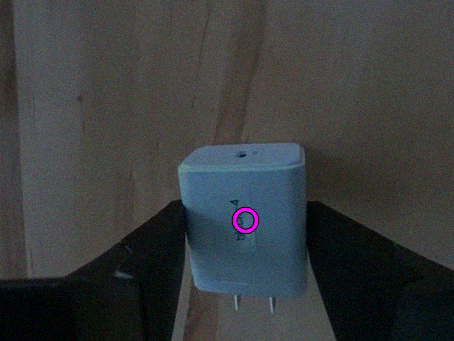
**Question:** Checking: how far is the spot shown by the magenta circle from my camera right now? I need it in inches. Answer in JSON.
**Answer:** {"result_in": 3.7}

